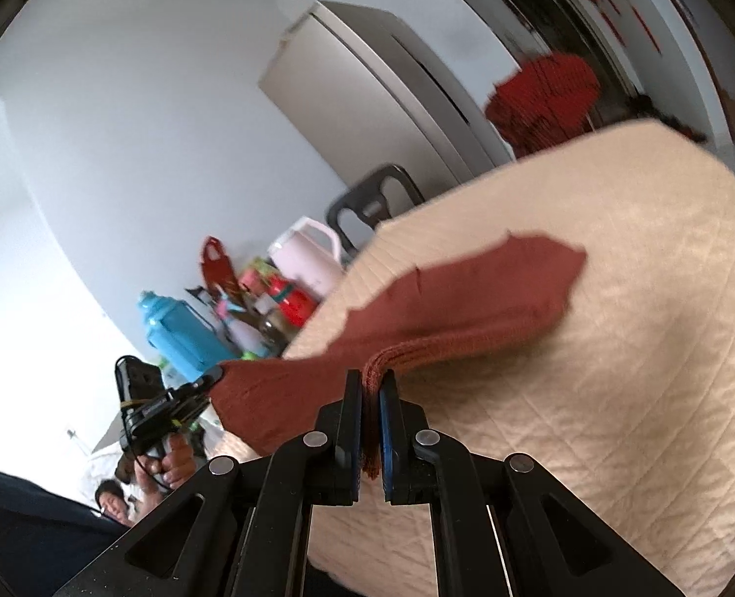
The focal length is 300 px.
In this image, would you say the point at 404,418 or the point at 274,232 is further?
the point at 274,232

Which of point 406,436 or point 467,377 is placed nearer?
point 406,436

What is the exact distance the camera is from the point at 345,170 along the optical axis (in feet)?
4.782

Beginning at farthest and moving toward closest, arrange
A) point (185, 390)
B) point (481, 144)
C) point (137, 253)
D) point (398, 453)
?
point (481, 144), point (137, 253), point (185, 390), point (398, 453)

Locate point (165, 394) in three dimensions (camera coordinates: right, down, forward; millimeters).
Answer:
(-224, 106, 270)

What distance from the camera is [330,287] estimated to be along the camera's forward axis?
0.802 meters

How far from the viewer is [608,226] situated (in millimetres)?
258

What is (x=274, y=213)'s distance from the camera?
1.239 meters

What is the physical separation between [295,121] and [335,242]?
0.978 m

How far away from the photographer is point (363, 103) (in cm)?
115.3

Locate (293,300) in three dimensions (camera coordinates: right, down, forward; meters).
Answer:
(-0.184, 0.005, 0.742)

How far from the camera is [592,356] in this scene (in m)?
0.180

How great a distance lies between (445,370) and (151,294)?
736 millimetres

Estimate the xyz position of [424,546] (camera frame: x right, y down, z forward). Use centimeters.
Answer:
(3.9, 16.8, 15.2)

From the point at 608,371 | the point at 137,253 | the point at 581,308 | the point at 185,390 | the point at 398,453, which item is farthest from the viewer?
the point at 137,253

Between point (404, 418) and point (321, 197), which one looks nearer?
point (404, 418)

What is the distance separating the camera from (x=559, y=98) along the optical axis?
26.07 inches

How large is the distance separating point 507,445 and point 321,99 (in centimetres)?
151.9

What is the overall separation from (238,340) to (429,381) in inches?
25.47

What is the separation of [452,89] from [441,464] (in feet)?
6.296

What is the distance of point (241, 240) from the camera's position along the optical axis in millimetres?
1107

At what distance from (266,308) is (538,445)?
0.808 meters

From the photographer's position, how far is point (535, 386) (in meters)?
0.201
